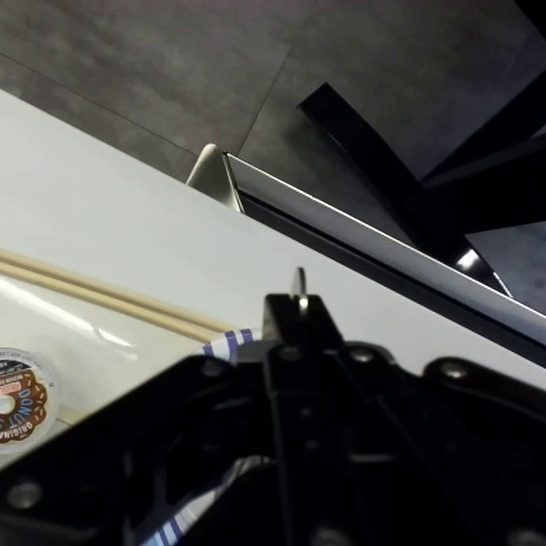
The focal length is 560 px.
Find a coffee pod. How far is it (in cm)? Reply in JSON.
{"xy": [5, 396], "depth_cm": 26.1}
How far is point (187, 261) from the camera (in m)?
0.315
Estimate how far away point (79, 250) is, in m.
0.314
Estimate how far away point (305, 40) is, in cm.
121.2
